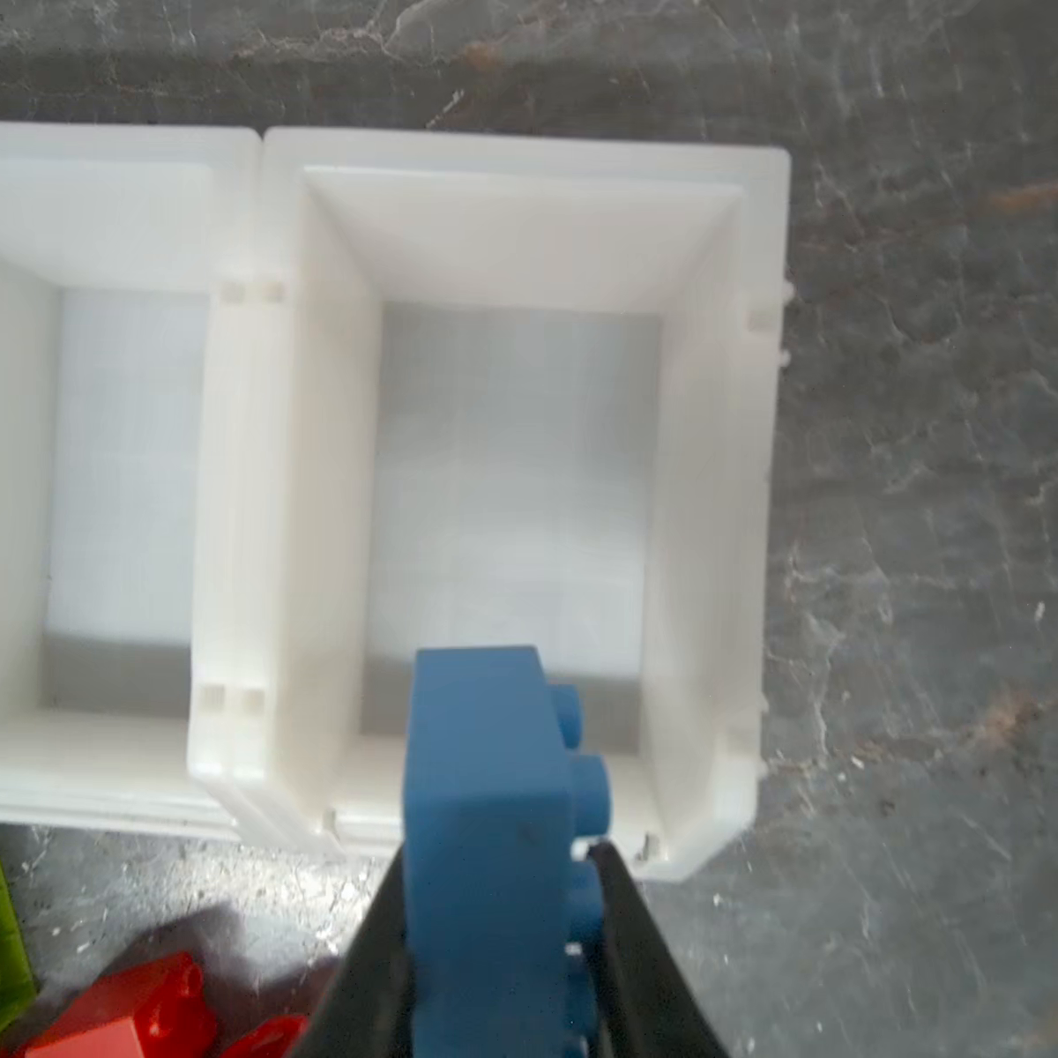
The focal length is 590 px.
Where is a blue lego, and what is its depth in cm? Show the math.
Location: (505, 795)
Opposite edges: (403, 852), (570, 852)
Size in the image = 570 − 403 = 167 px
Real size ≈ 1.9 cm
Distance = focal length × real size ÷ size in the image = 590 × 1.9 ÷ 167 = 6.7 cm
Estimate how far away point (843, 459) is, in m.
0.206
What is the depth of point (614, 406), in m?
0.206
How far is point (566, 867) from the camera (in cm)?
6.9
